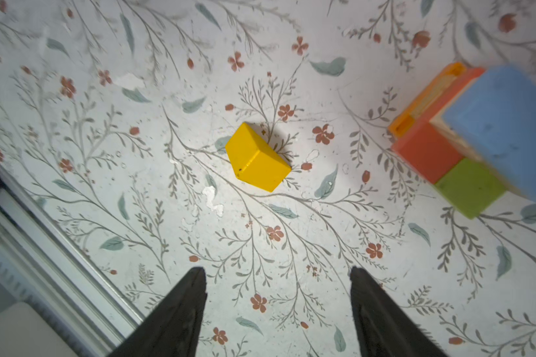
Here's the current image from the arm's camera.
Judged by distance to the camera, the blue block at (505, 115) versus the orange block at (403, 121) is closer.
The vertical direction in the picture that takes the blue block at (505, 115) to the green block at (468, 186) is down.
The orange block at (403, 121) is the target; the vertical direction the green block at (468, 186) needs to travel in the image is up.
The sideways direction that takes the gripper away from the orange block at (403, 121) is left.
